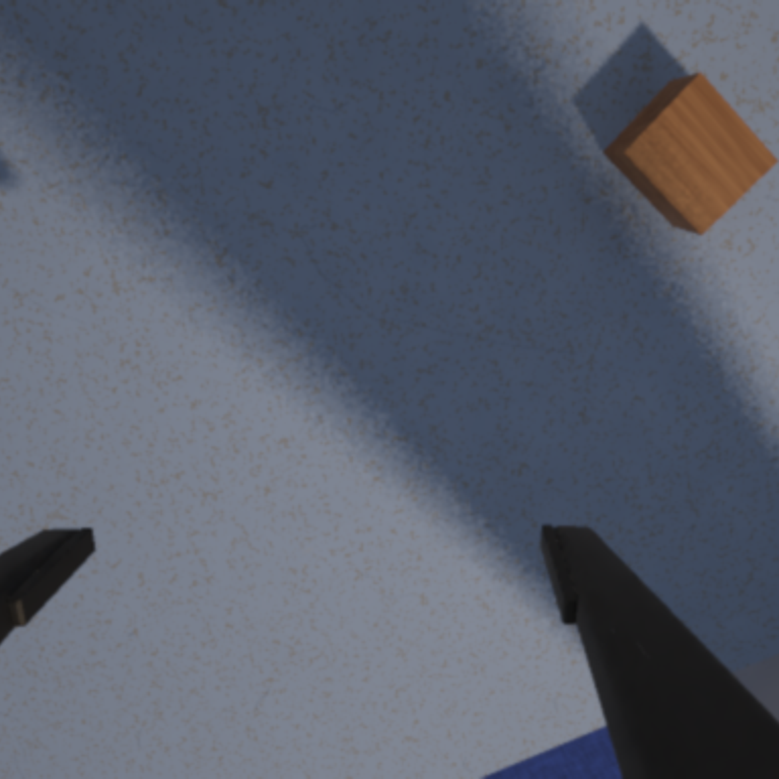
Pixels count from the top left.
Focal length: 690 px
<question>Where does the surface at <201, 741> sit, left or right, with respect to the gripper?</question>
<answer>Left</answer>
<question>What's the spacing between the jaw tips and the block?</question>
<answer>11.8 cm</answer>
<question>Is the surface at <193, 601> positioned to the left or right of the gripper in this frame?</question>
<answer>Left</answer>
